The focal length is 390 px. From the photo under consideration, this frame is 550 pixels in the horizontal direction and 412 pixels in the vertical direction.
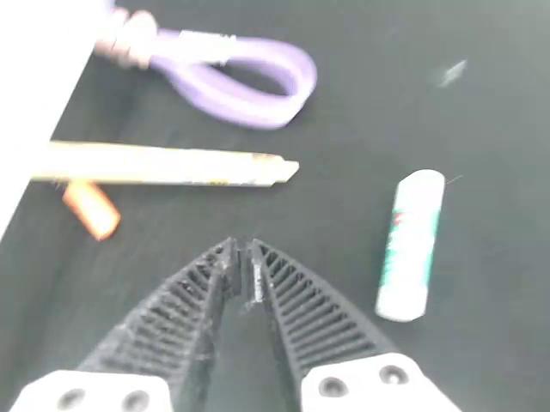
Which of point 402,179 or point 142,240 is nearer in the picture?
point 142,240

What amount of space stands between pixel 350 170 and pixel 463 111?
0.116 m

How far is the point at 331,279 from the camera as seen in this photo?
203 millimetres

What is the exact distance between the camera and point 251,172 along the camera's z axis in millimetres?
205

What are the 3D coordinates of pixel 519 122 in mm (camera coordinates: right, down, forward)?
(191, -61, 300)

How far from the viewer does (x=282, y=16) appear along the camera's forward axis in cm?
26.4

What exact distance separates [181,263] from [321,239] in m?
0.075

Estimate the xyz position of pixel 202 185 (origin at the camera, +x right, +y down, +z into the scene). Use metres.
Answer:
(-0.035, -0.008, 0.203)

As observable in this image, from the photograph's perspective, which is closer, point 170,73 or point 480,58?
point 170,73

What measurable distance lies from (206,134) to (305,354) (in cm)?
15.1

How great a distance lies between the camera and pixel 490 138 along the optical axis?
283mm

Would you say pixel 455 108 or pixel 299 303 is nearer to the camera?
pixel 299 303

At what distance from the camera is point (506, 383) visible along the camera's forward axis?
211mm

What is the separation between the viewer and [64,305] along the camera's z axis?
16.7 cm

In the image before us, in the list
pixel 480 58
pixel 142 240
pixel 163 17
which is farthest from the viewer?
pixel 480 58

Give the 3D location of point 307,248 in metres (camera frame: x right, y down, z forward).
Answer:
(0.020, 0.025, 0.205)

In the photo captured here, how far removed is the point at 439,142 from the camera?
266 mm

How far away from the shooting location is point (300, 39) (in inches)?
10.29

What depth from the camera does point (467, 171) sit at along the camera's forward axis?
0.263 meters

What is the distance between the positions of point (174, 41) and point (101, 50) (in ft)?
0.129

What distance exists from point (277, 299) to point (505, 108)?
0.283 meters

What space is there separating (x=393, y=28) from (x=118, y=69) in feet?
0.663

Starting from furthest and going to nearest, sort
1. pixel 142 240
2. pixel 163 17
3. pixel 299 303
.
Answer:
pixel 163 17 → pixel 142 240 → pixel 299 303
